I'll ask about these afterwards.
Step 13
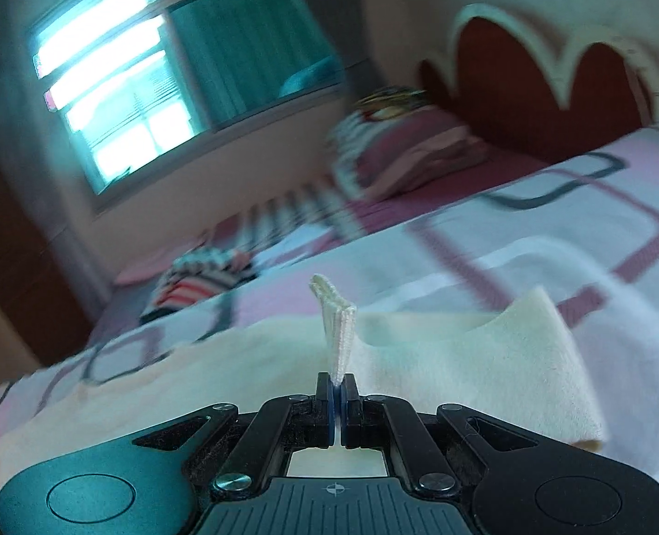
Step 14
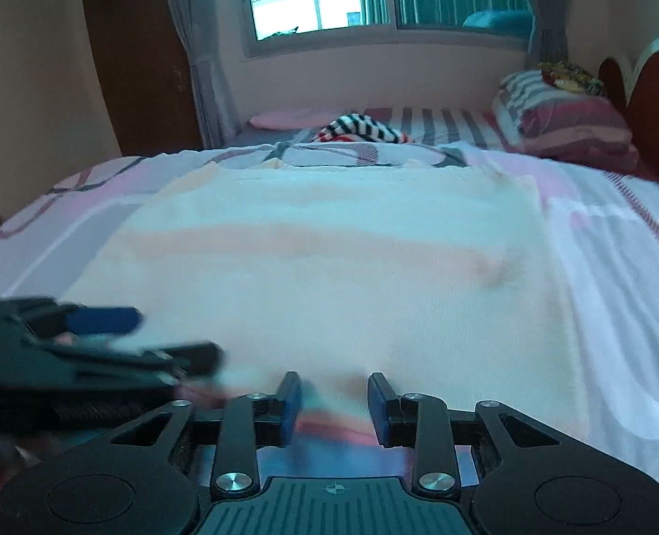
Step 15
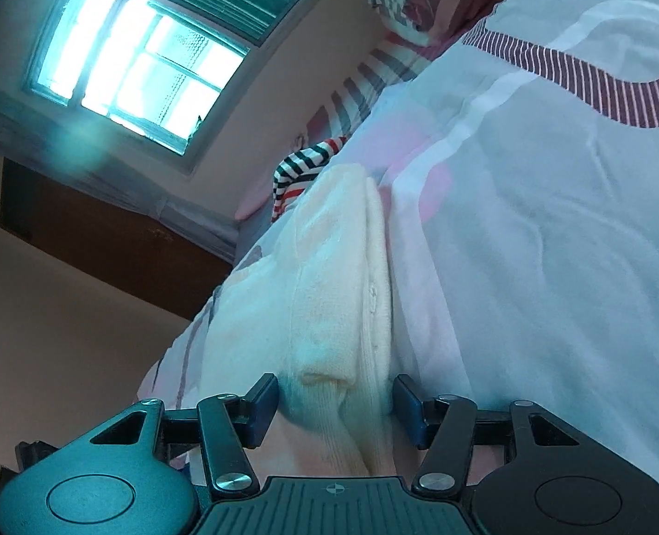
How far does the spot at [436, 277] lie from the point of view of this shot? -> About 6.3 in
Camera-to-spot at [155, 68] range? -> About 60.4 in
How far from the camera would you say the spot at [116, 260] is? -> About 84.8 in
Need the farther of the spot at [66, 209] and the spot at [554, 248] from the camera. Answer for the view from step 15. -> The spot at [66, 209]
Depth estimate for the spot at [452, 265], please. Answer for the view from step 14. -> About 8.6 in
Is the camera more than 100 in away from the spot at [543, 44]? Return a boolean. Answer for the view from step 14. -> False
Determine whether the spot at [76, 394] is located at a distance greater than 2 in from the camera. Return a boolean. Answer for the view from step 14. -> True
